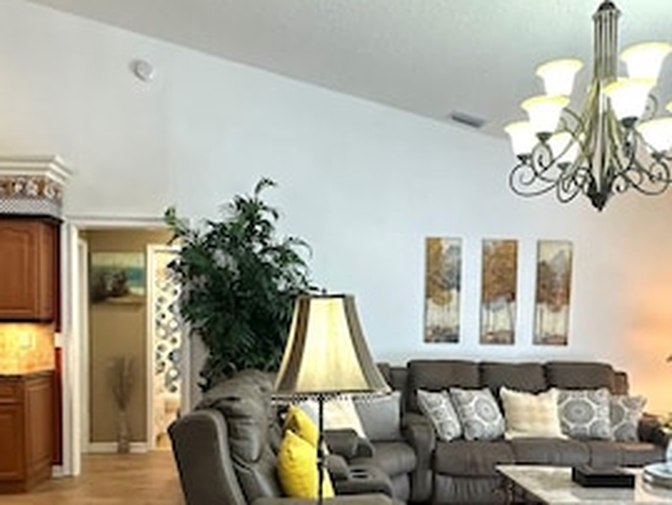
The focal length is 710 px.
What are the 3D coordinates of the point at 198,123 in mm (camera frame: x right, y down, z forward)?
(-1170, -1032, 6193)

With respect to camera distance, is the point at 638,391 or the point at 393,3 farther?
the point at 638,391

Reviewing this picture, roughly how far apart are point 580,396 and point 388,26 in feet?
10.1

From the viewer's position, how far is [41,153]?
5.84 m

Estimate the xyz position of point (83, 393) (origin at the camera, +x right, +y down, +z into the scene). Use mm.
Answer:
(-2398, 1354, 6491)

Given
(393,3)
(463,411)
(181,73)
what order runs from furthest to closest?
1. (181,73)
2. (463,411)
3. (393,3)

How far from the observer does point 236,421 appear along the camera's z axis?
2777mm

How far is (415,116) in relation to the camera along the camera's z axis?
250 inches

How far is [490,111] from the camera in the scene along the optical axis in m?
5.66

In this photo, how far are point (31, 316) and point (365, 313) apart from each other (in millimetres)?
2718

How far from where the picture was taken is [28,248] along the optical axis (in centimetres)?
549

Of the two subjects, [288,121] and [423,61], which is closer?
[423,61]

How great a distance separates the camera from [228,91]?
20.5 ft

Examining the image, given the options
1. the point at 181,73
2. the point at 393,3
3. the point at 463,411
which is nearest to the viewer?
the point at 393,3

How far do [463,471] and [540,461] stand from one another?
1.82ft

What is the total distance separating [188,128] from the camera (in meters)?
6.18

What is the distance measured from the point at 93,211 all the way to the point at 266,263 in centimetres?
159

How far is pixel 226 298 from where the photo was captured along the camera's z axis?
5.48 meters

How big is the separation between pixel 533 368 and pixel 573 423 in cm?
59

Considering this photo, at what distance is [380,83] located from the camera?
575cm

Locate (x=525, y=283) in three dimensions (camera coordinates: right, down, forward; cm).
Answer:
(164, 31, 625)

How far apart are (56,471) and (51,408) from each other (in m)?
0.55
